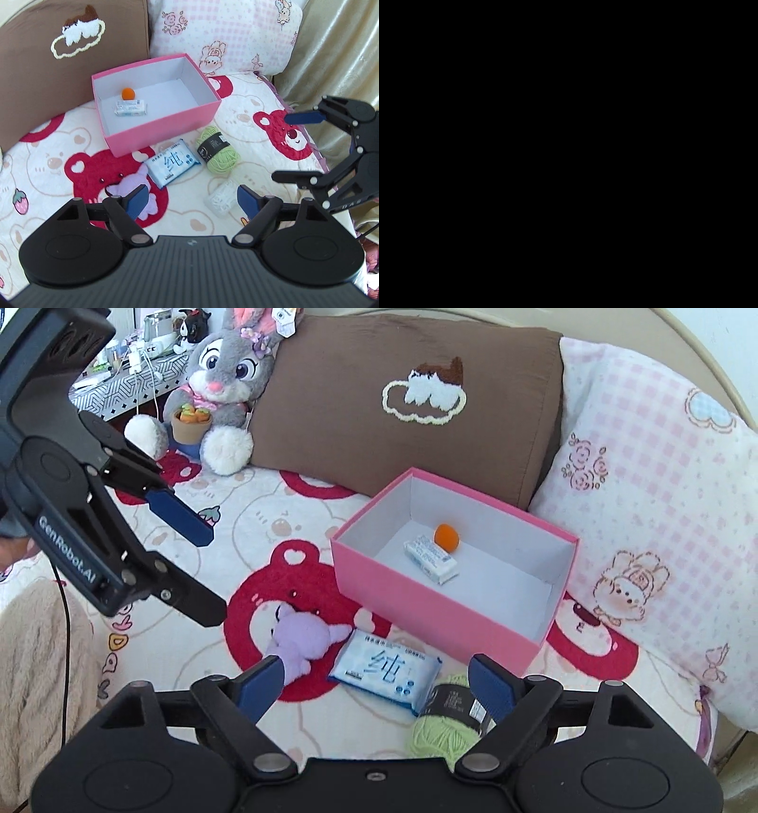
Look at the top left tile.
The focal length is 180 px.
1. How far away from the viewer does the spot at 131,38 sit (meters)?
0.388 meters
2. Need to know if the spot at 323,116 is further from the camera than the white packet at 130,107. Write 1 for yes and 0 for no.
0
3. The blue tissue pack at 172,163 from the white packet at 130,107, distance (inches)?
7.7 inches
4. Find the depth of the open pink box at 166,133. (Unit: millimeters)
428 millimeters
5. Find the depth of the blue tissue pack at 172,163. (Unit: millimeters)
426 millimeters
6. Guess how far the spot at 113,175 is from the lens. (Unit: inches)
15.6 inches
